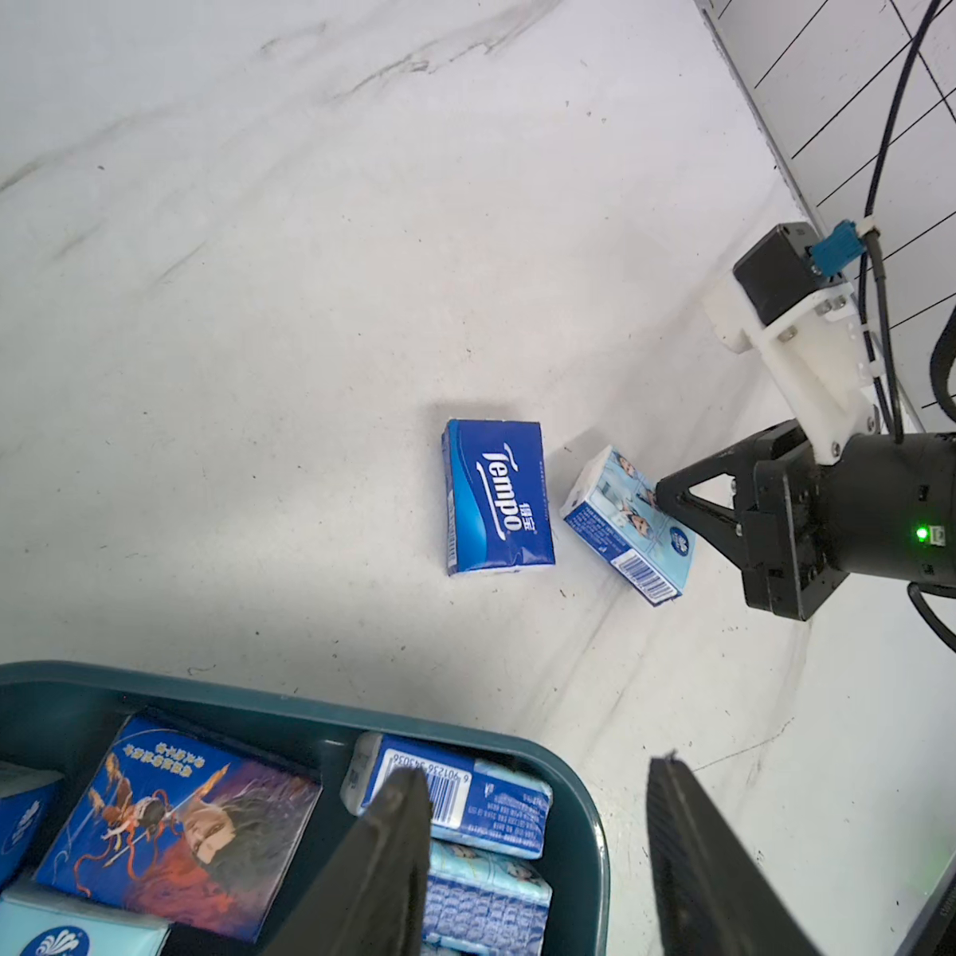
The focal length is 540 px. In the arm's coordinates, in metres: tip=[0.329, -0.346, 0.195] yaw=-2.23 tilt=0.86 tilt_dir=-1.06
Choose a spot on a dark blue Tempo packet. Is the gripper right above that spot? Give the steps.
Dark blue Tempo packet: pixel (495, 460)
Spot straight below the gripper: (398, 720)
Offset right in the image: about 0.047 m
Offset up in the image: about 0.107 m
Image right, in the arm's axes = (cos(yaw), sin(yaw)) = (cos(-2.23), sin(-2.23)) = (-0.612, -0.790)
Image up, in the arm's axes = (-sin(yaw), cos(yaw)) = (0.790, -0.612)
Move = offset right * image right + offset up * image up = 0.047 * (-0.612, -0.790) + 0.107 * (0.790, -0.612) = (0.056, -0.103) m
Target = tip + move = (0.329, -0.346) + (0.056, -0.103) = (0.385, -0.449) m
Distance to move = sqrt(0.056^2 + (-0.103)^2) = 0.117 m
Lined up (within 0.02 m)? 0.117 >= 0.02, so no
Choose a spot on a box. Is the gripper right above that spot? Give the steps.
Box: pixel (638, 539)
Spot straight below the gripper: (398, 720)
Offset right in the image: about 0.126 m
Offset up in the image: about 0.075 m
Image right, in the arm's axes = (cos(yaw), sin(yaw)) = (cos(-2.23), sin(-2.23)) = (-0.612, -0.790)
Image up, in the arm's axes = (-sin(yaw), cos(yaw)) = (0.790, -0.612)
Move = offset right * image right + offset up * image up = 0.126 * (-0.612, -0.790) + 0.075 * (0.790, -0.612) = (-0.018, -0.145) m
Target = tip + move = (0.329, -0.346) + (-0.018, -0.145) = (0.311, -0.491) m
Distance to move = sqrt((-0.018)^2 + (-0.145)^2) = 0.146 m
Lined up (within 0.02 m)? 0.146 >= 0.02, so no
